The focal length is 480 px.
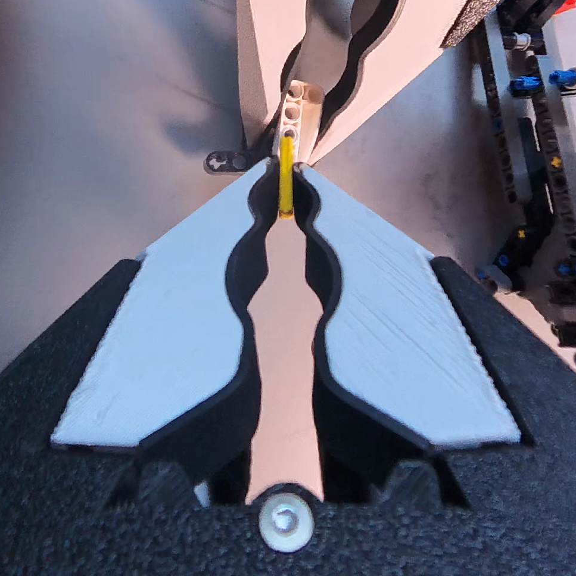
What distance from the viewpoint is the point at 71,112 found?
0.519ft

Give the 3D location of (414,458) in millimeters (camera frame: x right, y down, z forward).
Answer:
(17, 22, 68)

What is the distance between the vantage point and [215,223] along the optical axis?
105 millimetres

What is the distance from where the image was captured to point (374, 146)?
0.196 m

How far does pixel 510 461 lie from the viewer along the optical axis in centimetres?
6.6

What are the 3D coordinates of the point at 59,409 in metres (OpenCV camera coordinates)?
(-0.032, 0.016, 0.071)

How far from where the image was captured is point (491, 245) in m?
0.220

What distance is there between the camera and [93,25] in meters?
0.157

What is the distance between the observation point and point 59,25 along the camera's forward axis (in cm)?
15.3

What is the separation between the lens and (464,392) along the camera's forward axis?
7.3 centimetres

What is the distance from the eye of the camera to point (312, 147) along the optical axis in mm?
166
